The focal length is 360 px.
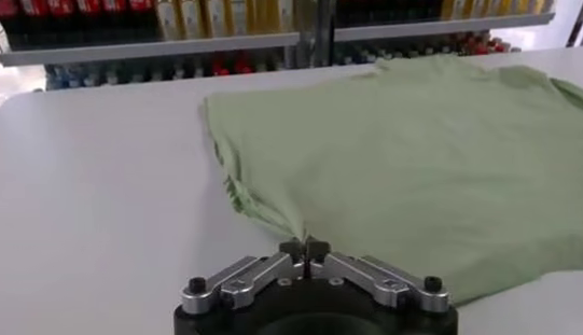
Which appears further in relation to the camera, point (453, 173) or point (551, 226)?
point (453, 173)

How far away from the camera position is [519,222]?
330 mm

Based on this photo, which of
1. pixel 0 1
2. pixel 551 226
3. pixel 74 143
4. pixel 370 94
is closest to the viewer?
pixel 551 226

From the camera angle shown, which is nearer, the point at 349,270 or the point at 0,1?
the point at 349,270

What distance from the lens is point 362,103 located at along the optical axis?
52.5 cm

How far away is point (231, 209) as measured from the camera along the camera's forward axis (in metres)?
0.353

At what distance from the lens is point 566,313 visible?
26.5cm

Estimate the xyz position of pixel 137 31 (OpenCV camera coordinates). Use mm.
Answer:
(-466, -410, 1049)

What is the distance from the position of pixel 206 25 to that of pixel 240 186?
2.900 feet

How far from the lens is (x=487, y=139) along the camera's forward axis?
0.453 m

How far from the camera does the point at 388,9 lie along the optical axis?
1.206 m

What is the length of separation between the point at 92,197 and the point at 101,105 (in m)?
0.234

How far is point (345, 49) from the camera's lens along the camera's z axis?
1.438 meters

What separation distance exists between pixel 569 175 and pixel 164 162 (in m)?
0.456

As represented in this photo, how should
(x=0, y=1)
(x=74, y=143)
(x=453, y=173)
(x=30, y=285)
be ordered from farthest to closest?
(x=0, y=1)
(x=74, y=143)
(x=453, y=173)
(x=30, y=285)

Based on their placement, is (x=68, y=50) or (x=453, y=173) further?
(x=68, y=50)

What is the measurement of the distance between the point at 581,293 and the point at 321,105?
0.356 metres

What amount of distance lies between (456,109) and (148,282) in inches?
18.07

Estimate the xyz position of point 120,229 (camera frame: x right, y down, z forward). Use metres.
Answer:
(-0.162, 0.059, 0.330)

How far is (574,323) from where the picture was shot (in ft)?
0.849

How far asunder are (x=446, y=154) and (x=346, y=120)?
135mm

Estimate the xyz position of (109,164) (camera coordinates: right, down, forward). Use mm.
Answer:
(-217, -4, 415)

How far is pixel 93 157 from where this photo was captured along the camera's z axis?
425mm
